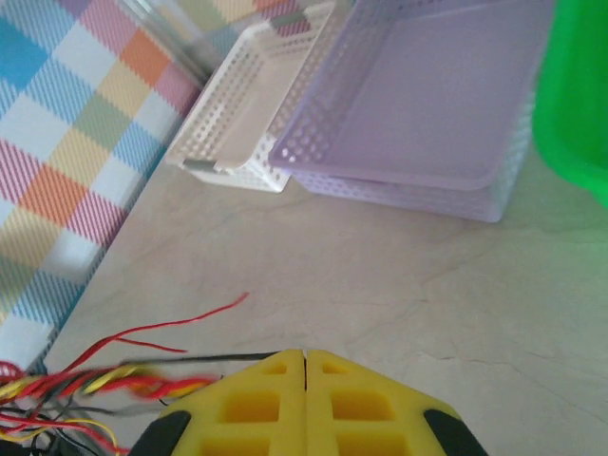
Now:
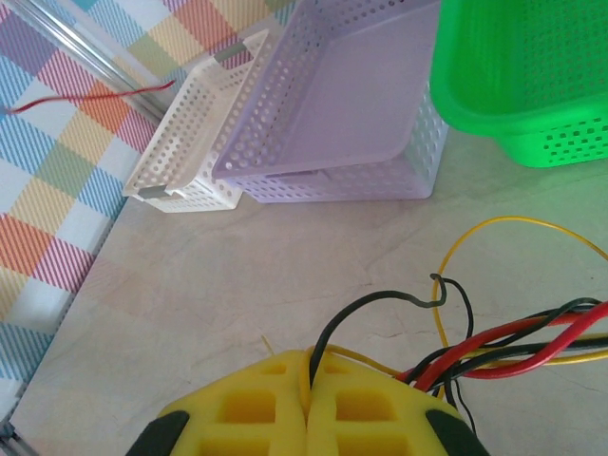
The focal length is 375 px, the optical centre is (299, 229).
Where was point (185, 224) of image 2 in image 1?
[226, 198]
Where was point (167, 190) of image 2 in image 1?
[216, 167]
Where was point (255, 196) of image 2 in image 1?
[306, 185]
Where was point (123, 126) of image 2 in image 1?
[160, 80]
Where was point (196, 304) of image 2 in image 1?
[236, 285]
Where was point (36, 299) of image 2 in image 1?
[69, 250]
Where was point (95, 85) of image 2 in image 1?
[136, 34]
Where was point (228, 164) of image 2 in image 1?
[284, 151]
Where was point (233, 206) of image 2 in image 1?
[279, 190]
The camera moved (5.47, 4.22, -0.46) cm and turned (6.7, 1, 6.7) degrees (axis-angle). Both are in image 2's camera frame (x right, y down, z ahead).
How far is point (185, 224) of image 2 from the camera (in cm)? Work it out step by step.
In image 1: (226, 198)
Lens distortion: small
Without the rotation = (226, 198) rotated by (-6.7, -1, -6.7) degrees = (219, 251)
Parallax in x = 219 - 185 = 34 px
Pixels from centre = 219 - 299 = -80 px
Depth = (focal length * move right - pixels from centre * move ahead) / parallax = (375 * 5.47 - (-80) * (-0.46)) / 34 = (2051.25 - 36.8) / 34 = 2014.45 / 34 = 59.2 cm
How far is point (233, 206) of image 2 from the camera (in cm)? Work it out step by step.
In image 1: (279, 190)
Lens distortion: small
Without the rotation = (279, 190) rotated by (-6.7, -1, -6.7) degrees = (271, 237)
Parallax in x = 271 - 233 = 38 px
Pixels from centre = 271 - 299 = -28 px
Depth = (focal length * move right - pixels from centre * move ahead) / parallax = (375 * 5.47 - (-28) * (-0.46)) / 38 = (2051.25 - 12.88) / 38 = 2038.37 / 38 = 53.6 cm
